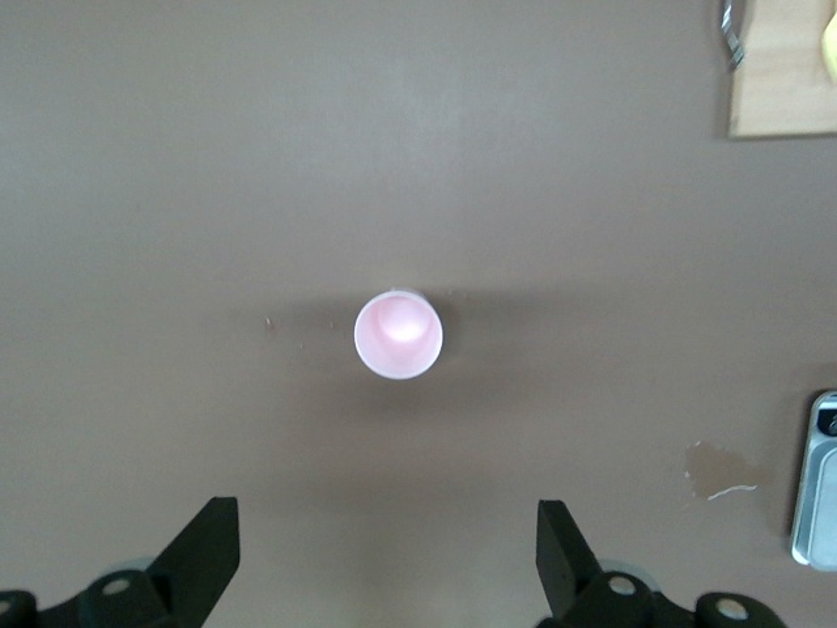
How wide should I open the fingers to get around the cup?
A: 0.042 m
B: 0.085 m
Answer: B
